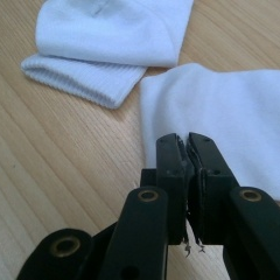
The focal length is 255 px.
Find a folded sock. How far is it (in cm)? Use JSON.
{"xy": [113, 35], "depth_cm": 16.2}
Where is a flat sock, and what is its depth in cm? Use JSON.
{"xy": [277, 133], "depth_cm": 13.0}
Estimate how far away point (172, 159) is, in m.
0.087
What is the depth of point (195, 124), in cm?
13.5
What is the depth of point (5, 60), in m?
0.171
